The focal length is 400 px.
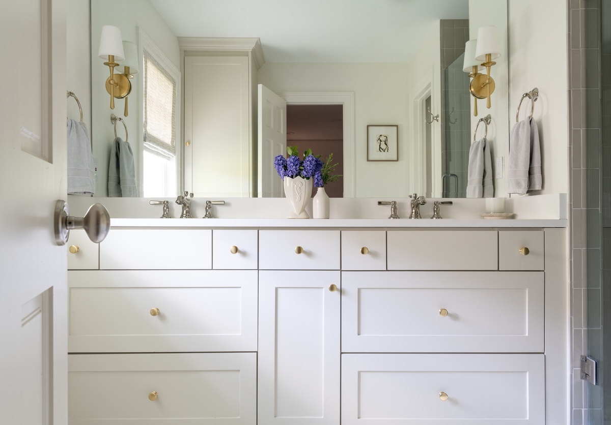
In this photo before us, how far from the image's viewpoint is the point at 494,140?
1.99 metres

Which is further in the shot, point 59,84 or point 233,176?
point 233,176

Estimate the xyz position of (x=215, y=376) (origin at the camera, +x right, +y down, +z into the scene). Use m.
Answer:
(-0.35, 0.63, 1.53)

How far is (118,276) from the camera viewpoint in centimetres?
153

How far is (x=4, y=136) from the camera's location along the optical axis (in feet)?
1.23

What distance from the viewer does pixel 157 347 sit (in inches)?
59.9

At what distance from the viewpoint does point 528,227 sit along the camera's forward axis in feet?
5.05

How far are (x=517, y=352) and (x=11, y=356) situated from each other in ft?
5.33

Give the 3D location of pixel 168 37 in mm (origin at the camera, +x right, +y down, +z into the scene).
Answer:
(-672, -857, 1958)

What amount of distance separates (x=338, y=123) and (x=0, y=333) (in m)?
1.75

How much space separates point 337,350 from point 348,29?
1507 mm

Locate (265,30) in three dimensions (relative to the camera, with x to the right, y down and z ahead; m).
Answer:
(-0.20, -0.90, 1.97)

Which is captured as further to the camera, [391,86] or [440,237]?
[391,86]

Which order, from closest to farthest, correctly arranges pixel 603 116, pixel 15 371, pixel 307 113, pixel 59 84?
pixel 15 371 < pixel 59 84 < pixel 603 116 < pixel 307 113

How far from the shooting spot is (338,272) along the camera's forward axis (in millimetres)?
1538

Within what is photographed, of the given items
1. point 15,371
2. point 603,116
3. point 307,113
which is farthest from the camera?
point 307,113

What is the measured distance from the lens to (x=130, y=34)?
1.95 m

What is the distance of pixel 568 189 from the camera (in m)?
1.55

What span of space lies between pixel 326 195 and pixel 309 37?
2.65ft

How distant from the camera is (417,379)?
5.02 ft

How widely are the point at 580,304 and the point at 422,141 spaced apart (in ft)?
3.15

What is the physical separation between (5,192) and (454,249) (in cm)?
145

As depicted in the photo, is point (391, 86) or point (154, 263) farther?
point (391, 86)
